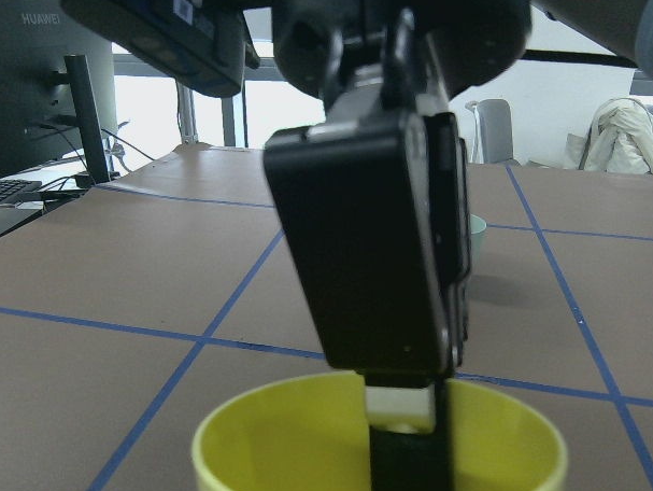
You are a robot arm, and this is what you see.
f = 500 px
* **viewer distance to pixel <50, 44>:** 949mm
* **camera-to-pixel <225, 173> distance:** 1064mm
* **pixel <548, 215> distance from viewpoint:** 881mm
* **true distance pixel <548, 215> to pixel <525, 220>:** 51mm
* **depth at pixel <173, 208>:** 873mm
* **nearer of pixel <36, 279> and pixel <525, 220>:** pixel <36, 279>
